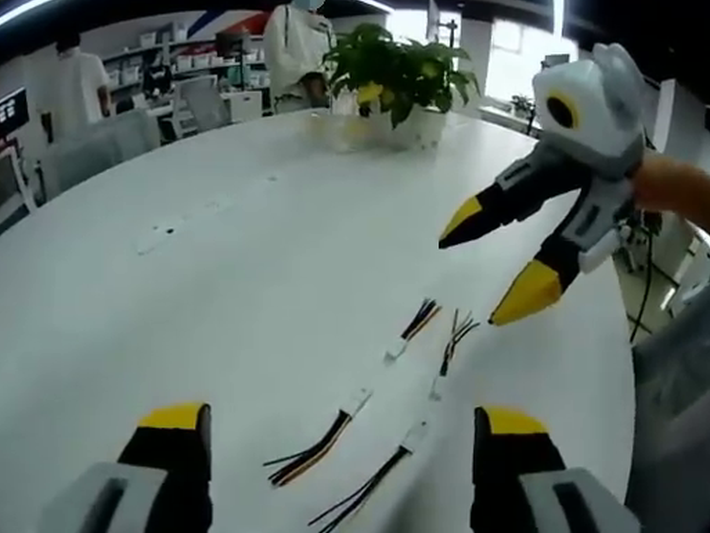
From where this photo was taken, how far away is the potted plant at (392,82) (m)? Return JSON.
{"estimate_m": 0.544}
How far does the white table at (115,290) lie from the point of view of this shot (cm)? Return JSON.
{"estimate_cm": 24.7}
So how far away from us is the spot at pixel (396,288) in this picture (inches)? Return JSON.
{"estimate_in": 11.2}
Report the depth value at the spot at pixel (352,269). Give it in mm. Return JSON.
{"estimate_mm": 303}
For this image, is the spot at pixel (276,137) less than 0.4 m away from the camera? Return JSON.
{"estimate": false}
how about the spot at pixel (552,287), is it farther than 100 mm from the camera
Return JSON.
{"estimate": true}
